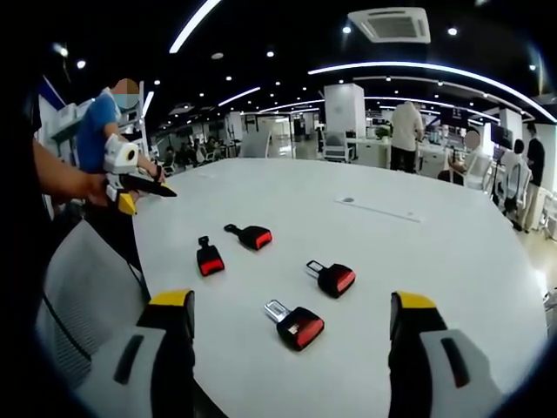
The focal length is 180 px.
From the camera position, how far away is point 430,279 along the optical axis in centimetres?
24.5

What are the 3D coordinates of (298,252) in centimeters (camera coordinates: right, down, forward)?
(2.6, 8.0, 37.3)

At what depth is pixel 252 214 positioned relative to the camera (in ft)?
1.831

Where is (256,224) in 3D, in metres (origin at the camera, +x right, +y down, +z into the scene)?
(-0.082, 0.030, 0.502)

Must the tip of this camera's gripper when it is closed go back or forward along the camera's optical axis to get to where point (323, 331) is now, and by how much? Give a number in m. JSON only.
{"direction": "forward", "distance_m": 0.082}

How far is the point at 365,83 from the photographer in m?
4.122

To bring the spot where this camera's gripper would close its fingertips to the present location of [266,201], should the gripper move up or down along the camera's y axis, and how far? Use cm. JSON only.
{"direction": "up", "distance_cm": 10.4}

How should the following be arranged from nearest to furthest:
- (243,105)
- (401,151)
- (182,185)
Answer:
(182,185) → (401,151) → (243,105)

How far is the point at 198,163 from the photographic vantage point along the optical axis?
5.290m

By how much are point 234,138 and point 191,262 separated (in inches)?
252.04

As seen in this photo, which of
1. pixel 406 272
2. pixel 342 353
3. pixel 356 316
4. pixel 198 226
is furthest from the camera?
pixel 198 226

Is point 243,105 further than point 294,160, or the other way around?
point 243,105

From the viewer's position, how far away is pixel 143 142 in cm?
156.4

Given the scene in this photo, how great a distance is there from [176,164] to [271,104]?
3.915 m

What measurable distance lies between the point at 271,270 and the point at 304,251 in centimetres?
8.2

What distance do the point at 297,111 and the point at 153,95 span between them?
4684 mm

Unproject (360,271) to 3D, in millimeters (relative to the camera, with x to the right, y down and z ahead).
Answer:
(135, 104, 302)

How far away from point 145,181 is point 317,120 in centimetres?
611.1

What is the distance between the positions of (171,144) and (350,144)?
18.423 feet

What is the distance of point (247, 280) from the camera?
1.014 feet

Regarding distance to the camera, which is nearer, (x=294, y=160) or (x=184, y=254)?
(x=184, y=254)

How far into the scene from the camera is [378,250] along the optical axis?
34.7 centimetres

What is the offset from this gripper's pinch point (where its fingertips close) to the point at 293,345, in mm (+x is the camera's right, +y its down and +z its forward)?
(5, 102, 61)

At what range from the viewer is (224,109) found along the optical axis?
578.1cm

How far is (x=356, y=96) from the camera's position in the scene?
3960 mm

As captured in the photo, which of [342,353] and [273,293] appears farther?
[273,293]

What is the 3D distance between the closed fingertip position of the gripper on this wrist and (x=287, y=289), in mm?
171
